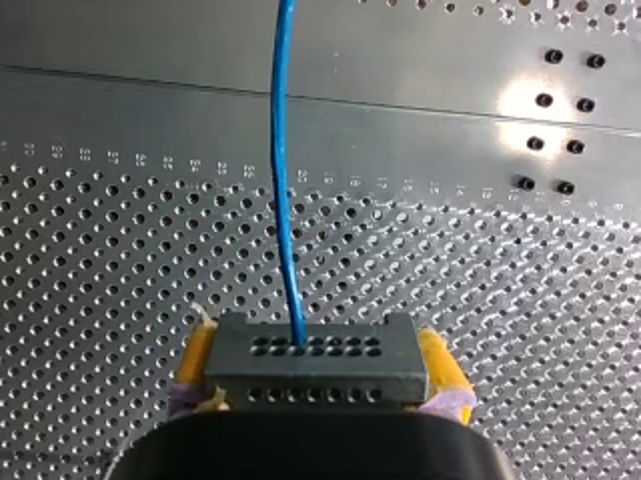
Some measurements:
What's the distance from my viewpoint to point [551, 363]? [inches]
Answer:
That's 19.8 inches.
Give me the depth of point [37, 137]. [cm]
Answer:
43.9 centimetres, roughly.
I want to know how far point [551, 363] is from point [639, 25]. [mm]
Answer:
It comes to 264 millimetres.
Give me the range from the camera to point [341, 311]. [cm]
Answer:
Roughly 49.0 centimetres from the viewpoint.
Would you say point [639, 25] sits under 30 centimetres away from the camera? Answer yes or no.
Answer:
No.
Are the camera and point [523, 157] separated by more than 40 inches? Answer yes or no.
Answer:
No.
